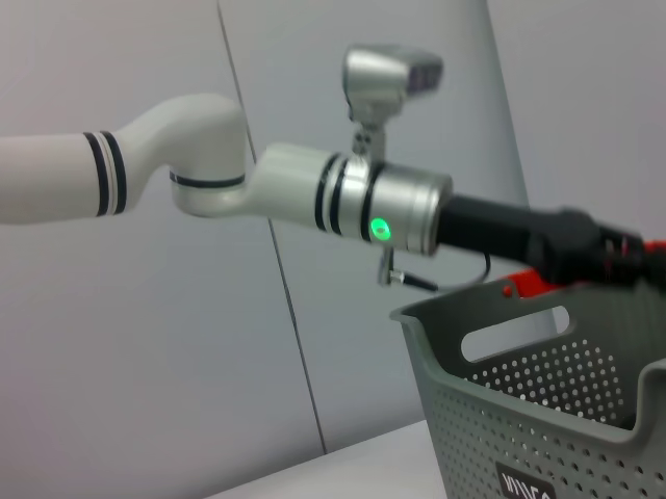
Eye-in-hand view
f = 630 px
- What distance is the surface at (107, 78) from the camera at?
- 0.746 meters.
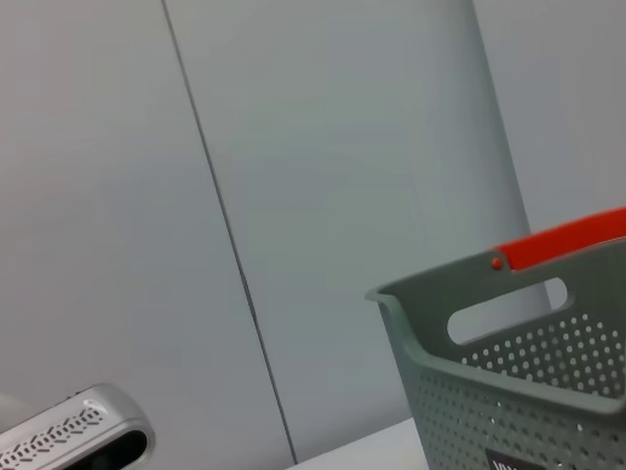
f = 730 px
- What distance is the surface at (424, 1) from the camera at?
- 0.879 meters.
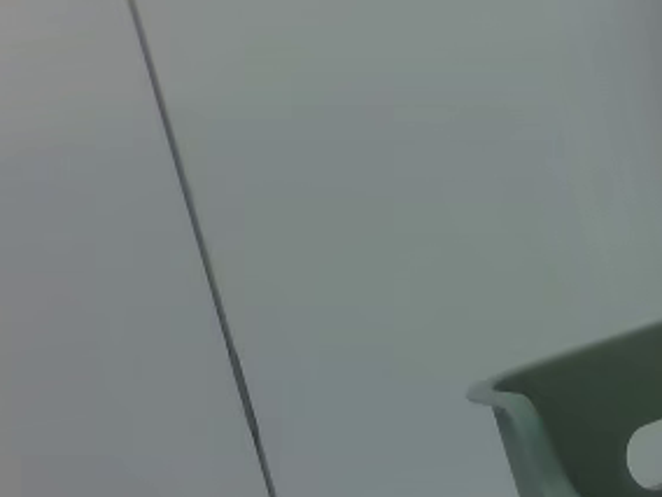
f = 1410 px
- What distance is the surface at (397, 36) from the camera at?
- 0.852 meters.
